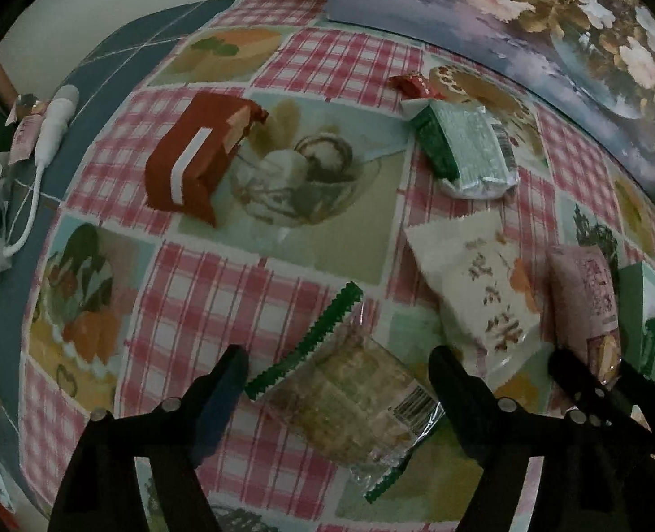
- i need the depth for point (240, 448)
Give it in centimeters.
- 10.6 cm
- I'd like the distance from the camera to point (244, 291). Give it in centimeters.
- 12.8 cm
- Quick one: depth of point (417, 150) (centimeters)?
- 15.5 cm
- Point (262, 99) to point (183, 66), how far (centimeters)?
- 11.6 cm
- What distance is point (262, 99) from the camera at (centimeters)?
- 16.3 cm
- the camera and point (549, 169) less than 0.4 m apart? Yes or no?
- yes
